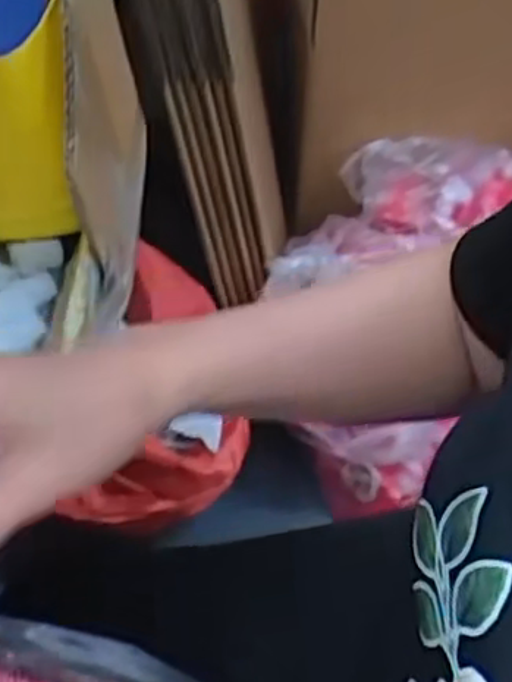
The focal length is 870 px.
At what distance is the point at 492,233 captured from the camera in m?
0.44

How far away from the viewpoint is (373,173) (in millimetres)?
1380

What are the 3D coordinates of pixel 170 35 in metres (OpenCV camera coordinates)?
(-0.085, -0.306, 0.863)

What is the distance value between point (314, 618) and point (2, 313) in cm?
31.6

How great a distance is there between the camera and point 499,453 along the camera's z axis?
288 millimetres

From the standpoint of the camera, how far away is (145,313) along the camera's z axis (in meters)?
1.12

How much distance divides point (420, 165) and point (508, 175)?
15.4 centimetres

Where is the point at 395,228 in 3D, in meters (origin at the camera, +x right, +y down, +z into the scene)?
(0.213, -0.173, 1.329)

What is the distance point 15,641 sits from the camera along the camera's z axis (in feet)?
1.71

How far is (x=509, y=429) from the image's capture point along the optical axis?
293 millimetres

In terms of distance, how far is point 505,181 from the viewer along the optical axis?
1.32 meters

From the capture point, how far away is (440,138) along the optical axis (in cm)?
133.4

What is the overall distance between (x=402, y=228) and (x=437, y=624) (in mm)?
1087

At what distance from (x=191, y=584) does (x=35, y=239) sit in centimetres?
27.2

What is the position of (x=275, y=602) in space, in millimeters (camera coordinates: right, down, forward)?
(14, 189, 637)

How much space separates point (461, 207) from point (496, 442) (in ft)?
3.42

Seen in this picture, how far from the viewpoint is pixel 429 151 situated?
129.9 centimetres

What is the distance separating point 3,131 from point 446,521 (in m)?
0.34
